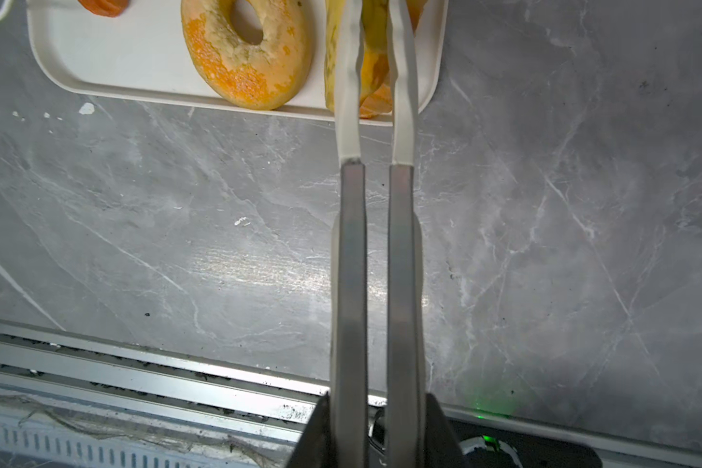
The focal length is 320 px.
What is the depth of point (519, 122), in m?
0.24
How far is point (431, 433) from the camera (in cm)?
7.6
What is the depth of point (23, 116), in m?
0.27
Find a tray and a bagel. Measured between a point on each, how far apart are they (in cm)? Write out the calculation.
Tray: at (122, 57), depth ~ 25.0 cm
Bagel: at (258, 75), depth ~ 21.2 cm
Gap in the image plane ~ 12.2 cm
Depth gap = 25.0 - 21.2 = 3.8 cm
Total distance = sqrt(gap in the image plane**2 + depth gap**2) = sqrt(12.2**2 + 3.8**2) = 12.8 cm
